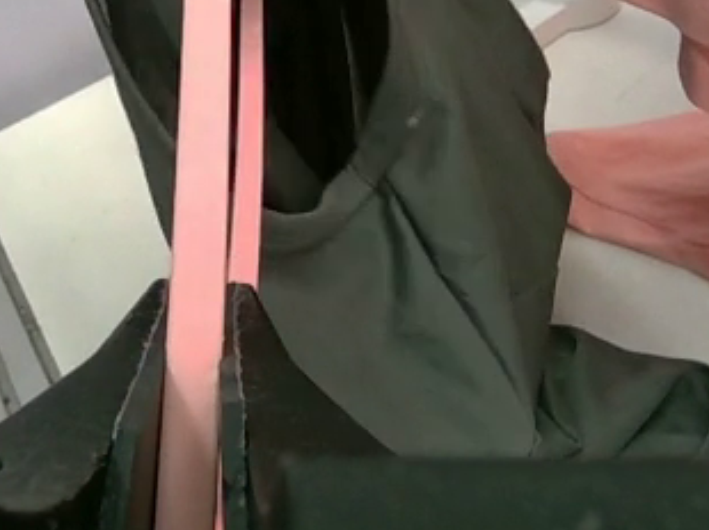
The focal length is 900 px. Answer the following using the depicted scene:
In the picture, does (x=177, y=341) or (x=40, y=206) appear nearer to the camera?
(x=177, y=341)

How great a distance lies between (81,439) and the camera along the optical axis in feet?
0.272

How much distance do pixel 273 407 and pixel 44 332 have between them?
0.479 meters

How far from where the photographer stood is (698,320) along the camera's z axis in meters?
0.438

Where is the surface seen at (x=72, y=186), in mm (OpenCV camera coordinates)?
(-214, -59, 658)

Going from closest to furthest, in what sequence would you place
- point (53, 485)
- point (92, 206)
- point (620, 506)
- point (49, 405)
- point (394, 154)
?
1. point (620, 506)
2. point (53, 485)
3. point (49, 405)
4. point (394, 154)
5. point (92, 206)

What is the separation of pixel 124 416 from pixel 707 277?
0.413 metres

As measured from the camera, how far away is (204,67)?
0.128m

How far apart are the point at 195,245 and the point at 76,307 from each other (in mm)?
462

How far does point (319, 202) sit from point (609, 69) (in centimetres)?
41.6

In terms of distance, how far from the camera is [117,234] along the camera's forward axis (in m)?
0.598

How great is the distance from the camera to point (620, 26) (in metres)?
0.644

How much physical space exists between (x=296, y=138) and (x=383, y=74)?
2.9cm

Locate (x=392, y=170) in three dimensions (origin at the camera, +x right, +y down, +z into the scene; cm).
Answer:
(1.0, -2.7, 25.2)

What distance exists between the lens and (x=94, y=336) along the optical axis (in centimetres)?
52.4

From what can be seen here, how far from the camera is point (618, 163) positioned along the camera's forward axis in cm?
51.5

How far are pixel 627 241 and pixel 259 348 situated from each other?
398mm

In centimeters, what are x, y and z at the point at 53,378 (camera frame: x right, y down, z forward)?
(-17.9, 6.8, 52.0)

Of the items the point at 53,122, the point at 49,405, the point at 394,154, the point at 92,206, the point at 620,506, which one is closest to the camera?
the point at 620,506

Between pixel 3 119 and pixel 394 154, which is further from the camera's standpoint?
pixel 3 119

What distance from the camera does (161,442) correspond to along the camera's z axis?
102mm

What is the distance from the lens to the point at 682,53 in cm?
30.1
